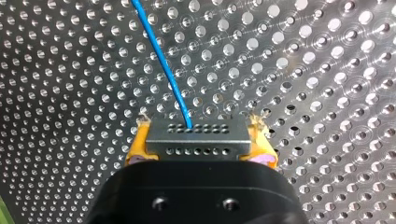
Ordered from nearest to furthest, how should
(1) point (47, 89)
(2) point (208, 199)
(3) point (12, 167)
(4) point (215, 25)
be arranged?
1. (2) point (208, 199)
2. (4) point (215, 25)
3. (1) point (47, 89)
4. (3) point (12, 167)

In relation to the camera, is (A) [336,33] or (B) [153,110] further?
(B) [153,110]

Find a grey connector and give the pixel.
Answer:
[196,142]

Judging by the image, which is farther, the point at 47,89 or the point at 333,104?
the point at 47,89

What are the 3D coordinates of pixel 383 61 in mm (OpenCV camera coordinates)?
(135, -39, 203)

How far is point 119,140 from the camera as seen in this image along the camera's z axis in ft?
1.03

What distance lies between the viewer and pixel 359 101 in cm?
21.9

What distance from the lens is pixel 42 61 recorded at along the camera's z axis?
303 mm

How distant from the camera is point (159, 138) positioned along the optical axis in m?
0.12

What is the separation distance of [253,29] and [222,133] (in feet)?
0.43

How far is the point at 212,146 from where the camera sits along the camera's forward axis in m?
0.12

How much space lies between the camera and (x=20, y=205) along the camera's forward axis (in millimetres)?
426

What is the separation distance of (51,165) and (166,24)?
251 millimetres

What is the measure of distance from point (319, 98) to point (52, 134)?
301mm

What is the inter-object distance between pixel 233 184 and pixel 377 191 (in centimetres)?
22.4

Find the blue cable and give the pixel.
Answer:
(163, 65)

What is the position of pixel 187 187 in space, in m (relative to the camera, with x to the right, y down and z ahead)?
(-0.002, 0.020, 0.079)

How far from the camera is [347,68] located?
0.21m

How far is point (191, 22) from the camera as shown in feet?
0.78
